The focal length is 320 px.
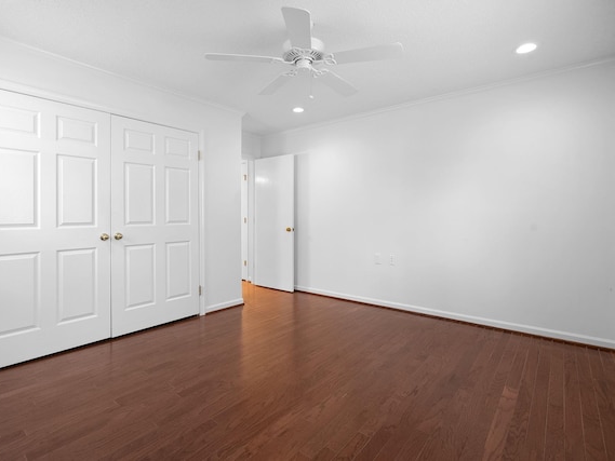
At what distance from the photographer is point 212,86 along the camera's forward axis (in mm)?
3395

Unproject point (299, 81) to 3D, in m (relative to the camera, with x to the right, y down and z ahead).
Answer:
(-0.08, -1.51, 3.26)

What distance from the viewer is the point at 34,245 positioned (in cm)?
254

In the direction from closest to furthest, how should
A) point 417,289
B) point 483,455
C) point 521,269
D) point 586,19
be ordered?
point 483,455
point 586,19
point 521,269
point 417,289

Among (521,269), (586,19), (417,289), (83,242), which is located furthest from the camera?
(417,289)

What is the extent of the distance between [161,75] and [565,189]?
4019mm

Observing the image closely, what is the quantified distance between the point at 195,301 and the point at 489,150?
3.68 m

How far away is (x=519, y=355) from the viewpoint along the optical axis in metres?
2.81

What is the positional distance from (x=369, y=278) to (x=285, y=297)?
4.12ft

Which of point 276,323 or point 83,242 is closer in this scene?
point 83,242

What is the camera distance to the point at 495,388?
2275 mm

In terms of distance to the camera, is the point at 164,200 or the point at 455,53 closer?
the point at 455,53

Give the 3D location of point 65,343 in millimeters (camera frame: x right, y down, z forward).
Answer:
(-2121, 993, 2728)

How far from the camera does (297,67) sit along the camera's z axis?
2.41 metres

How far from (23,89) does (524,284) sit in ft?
15.9

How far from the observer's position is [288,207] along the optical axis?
5.05 metres

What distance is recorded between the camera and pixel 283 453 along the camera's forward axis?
1.60m

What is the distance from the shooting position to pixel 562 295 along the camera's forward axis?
3178mm

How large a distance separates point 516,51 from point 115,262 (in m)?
4.06

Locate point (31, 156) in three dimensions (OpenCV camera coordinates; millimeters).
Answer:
(-2239, -604, 2520)

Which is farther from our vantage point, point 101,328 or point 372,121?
point 372,121

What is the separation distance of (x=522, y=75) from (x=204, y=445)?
4064mm

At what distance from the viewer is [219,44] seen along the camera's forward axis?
2558 millimetres
